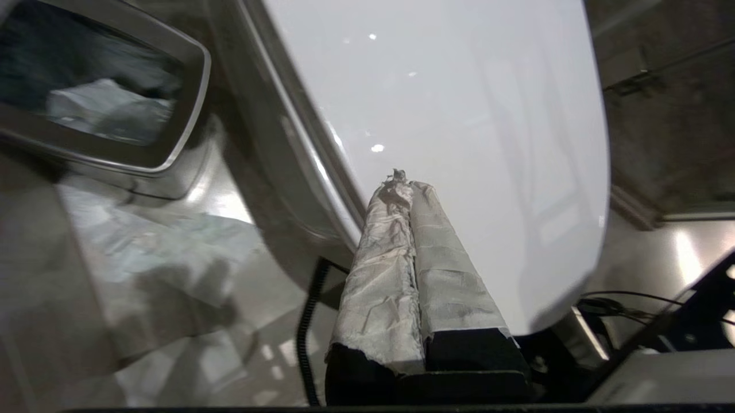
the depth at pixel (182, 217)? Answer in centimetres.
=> 69.8 centimeters
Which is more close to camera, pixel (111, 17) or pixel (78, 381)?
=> pixel (111, 17)
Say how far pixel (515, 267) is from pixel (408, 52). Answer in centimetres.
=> 25.0 centimeters
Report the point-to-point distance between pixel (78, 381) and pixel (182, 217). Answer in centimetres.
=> 30.2 centimeters
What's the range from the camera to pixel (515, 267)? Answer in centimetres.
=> 40.3 centimeters
